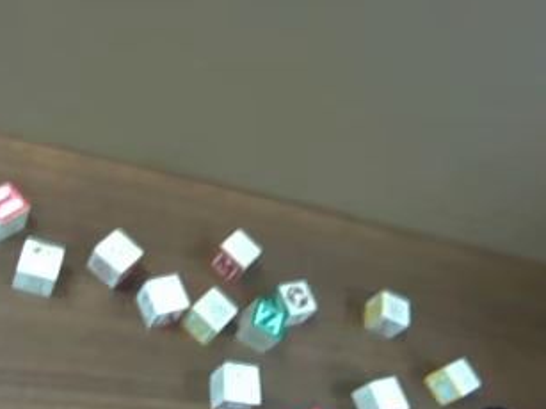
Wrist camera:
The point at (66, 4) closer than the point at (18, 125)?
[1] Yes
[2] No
[1] Yes

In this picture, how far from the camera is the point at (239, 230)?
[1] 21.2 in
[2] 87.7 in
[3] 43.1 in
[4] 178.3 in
[1] 21.2 in

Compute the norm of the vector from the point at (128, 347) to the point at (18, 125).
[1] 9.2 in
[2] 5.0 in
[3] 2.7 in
[1] 9.2 in

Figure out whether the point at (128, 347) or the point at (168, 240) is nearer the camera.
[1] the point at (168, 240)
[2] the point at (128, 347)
[2] the point at (128, 347)

